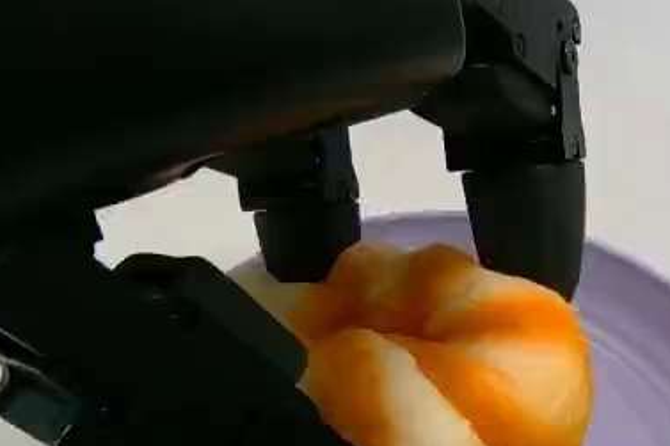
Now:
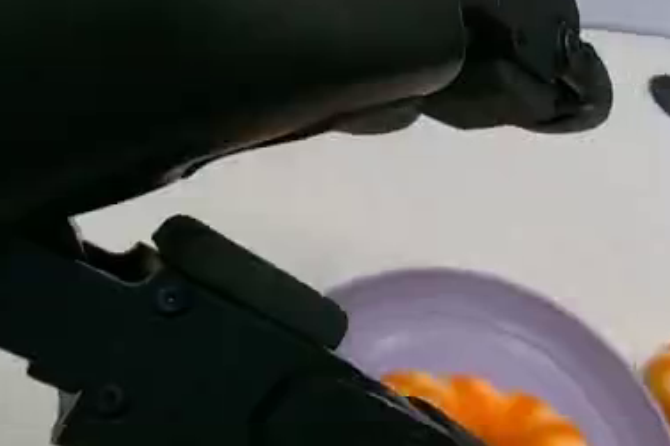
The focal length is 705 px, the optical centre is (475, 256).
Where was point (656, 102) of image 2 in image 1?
out of view
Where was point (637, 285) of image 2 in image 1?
out of view
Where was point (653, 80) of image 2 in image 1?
out of view
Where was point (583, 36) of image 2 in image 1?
out of view
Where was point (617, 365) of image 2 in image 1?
out of view
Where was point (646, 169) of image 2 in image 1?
out of view
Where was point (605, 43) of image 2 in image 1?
out of view
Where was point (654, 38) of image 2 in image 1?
out of view
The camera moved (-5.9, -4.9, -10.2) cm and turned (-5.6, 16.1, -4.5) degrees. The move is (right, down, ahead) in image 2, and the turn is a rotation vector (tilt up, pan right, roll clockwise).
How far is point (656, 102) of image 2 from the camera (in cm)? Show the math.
Same point in image 1: out of view, so can't triangulate
Depth by eye ≈ 52.5 cm
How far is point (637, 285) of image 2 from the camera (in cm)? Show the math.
Same point in image 1: out of view, so can't triangulate
Depth by eye ≈ 41.1 cm
